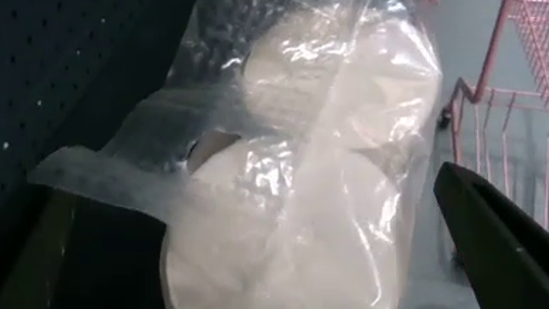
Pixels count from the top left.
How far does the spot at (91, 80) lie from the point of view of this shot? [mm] 472 mm
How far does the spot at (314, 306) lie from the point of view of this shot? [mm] 123 mm
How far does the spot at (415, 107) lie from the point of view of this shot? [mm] 178 mm
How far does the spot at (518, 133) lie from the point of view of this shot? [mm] 1492 mm
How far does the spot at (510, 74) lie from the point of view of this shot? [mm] 1687 mm
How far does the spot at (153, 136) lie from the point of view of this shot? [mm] 150 mm
